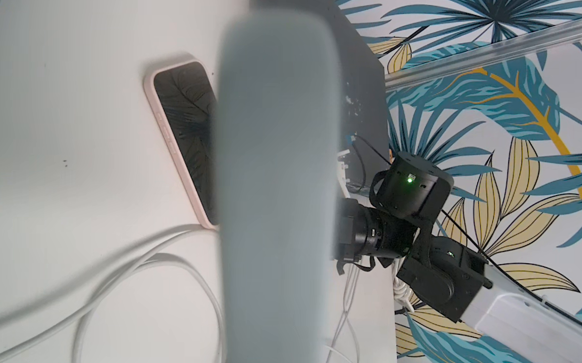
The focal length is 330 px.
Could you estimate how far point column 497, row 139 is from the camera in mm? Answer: The depth of point column 497, row 139 is 795 millimetres.
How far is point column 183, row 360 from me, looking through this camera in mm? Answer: The range from the camera to point column 183, row 360 is 286 millimetres.
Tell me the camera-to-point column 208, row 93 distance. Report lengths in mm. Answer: From the viewpoint of this photo, point column 208, row 93 is 323 millimetres away.
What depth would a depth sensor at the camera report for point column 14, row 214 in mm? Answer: The camera sees point column 14, row 214 at a depth of 187 millimetres.
